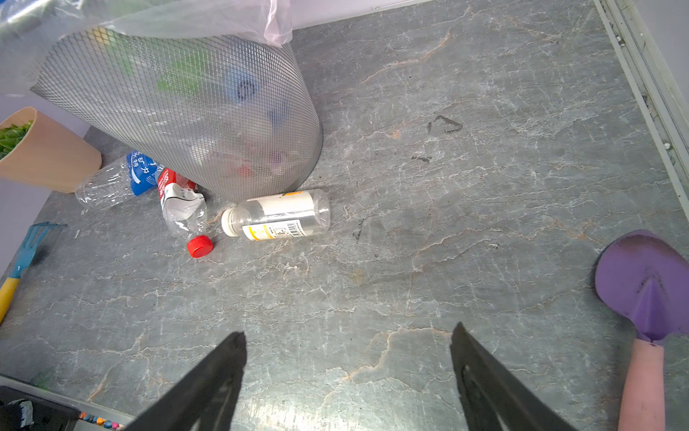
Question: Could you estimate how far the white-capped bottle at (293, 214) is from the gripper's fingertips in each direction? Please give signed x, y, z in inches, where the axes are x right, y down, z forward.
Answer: (-2.7, -1.7, 8.5)

